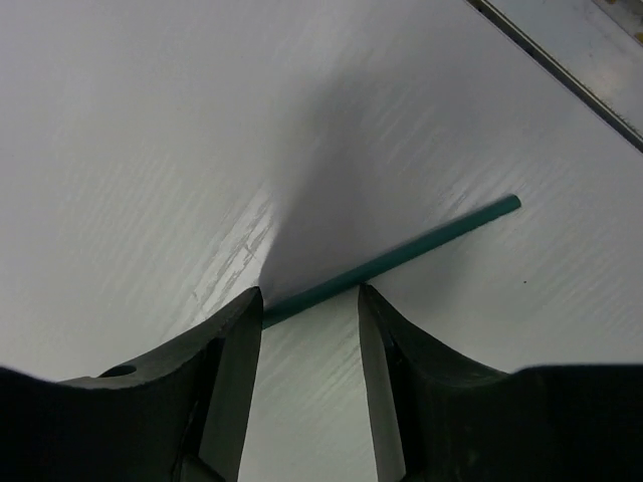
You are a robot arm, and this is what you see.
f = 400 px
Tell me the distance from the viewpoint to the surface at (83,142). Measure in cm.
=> 14.5 cm
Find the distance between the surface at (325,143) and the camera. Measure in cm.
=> 13.9 cm
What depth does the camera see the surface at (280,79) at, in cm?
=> 13.4 cm
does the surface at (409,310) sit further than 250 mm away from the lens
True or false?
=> false
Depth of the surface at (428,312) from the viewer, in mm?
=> 155 mm
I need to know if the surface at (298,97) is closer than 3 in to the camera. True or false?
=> false
